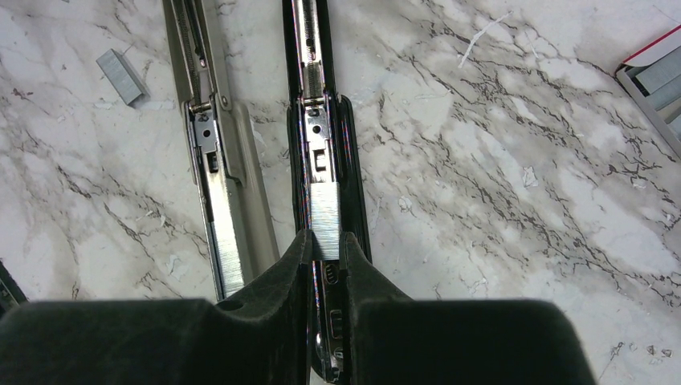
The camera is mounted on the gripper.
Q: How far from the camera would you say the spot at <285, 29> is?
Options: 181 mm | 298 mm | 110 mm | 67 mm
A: 181 mm
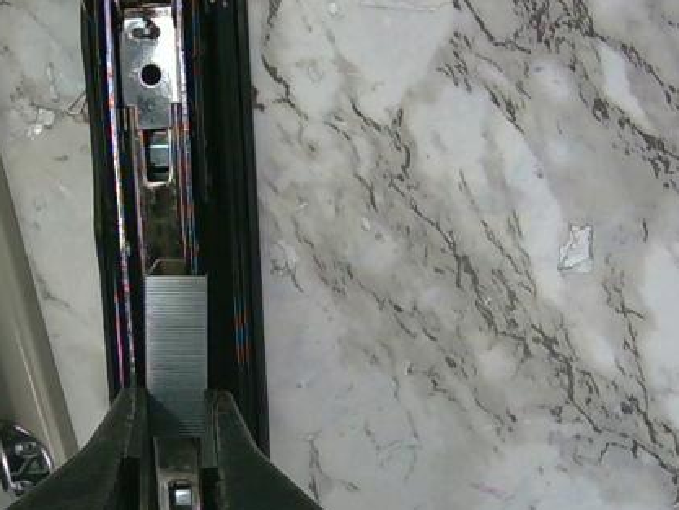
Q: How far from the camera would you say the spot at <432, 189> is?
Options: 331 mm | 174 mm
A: 174 mm
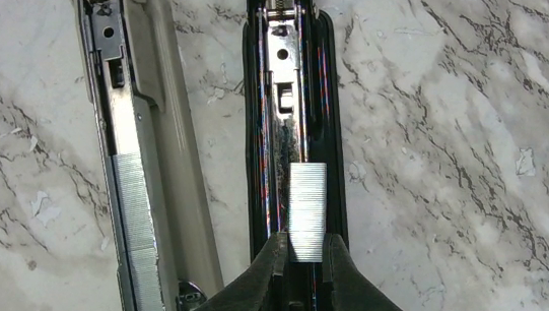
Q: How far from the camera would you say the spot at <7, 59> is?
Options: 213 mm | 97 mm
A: 213 mm
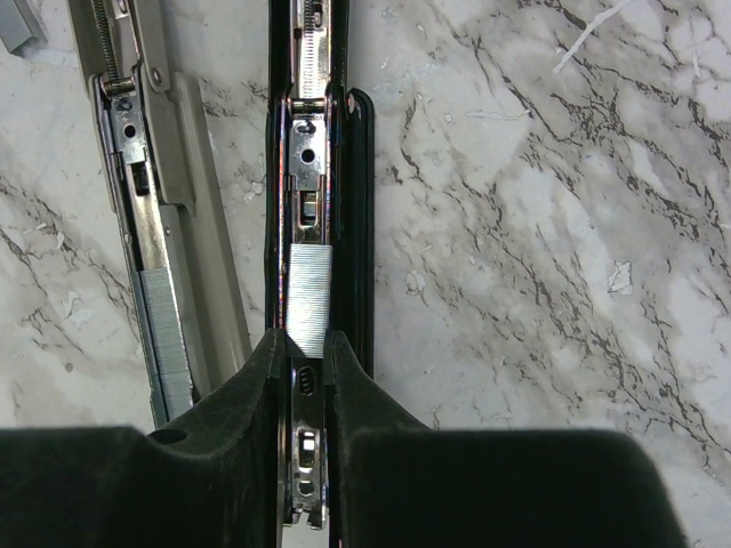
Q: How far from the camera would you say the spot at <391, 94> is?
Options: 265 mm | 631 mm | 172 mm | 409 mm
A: 172 mm
